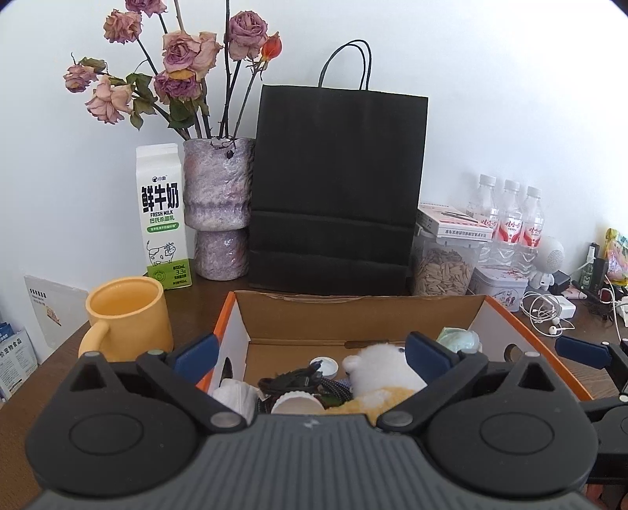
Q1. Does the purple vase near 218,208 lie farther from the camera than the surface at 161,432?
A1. yes

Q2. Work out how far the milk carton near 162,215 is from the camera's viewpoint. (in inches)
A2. 16.0 in

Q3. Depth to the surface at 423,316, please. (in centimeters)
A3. 34.7 cm

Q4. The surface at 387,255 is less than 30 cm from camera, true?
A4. no

